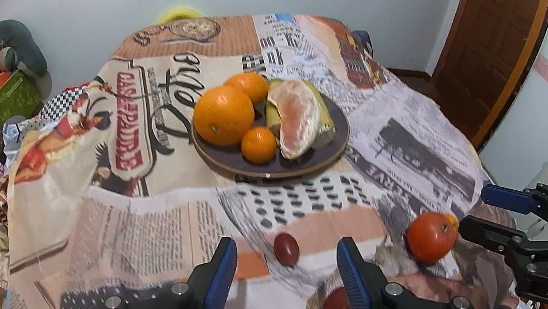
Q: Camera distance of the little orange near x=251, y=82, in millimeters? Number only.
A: 270
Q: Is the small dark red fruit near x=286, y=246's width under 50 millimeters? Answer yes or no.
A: yes
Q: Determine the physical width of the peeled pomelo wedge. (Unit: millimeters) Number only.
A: 43
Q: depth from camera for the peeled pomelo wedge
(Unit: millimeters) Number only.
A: 245
